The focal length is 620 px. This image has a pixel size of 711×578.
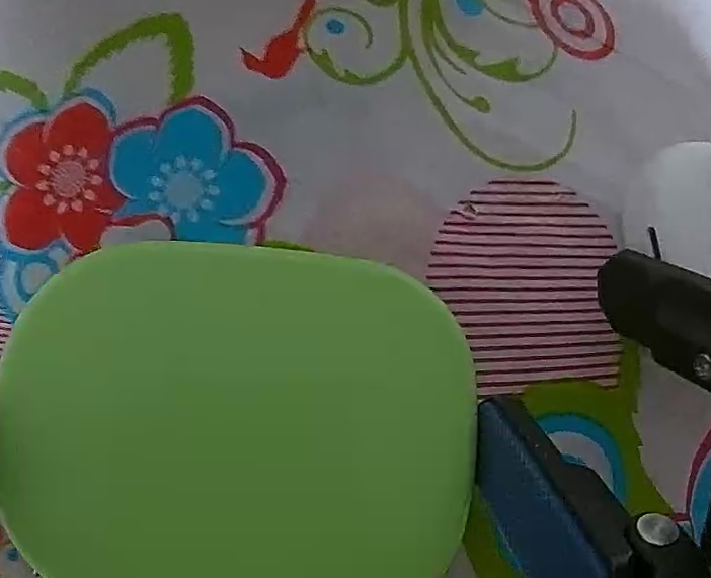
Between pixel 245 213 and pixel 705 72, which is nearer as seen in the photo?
pixel 245 213

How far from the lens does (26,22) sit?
0.478 ft

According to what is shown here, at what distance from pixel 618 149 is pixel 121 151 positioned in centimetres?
13.7

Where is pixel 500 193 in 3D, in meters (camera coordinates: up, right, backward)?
(0.023, 0.038, -0.156)

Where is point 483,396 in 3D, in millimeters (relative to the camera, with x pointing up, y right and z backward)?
(-25, 30, -143)

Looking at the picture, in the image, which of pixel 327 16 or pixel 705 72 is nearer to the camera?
pixel 327 16

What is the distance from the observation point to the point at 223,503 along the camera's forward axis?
104 millimetres

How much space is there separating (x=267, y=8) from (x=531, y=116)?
79mm

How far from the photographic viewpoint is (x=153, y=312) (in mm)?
110

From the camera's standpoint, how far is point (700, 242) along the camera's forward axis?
0.411 feet

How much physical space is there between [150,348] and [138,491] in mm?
26

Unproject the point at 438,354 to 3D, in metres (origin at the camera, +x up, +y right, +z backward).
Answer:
(-0.013, 0.016, -0.119)

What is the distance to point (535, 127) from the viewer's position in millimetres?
163

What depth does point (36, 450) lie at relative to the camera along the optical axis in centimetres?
10.0

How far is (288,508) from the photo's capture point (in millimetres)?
105

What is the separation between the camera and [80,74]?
14.5 cm

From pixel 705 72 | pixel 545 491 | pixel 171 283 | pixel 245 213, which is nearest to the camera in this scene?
pixel 545 491

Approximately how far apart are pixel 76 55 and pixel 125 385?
0.314 ft

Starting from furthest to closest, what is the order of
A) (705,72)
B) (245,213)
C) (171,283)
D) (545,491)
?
(705,72), (245,213), (171,283), (545,491)

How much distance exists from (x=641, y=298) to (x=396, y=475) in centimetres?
6.2

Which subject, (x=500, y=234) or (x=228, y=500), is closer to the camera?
(x=228, y=500)

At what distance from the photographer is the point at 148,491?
0.335ft
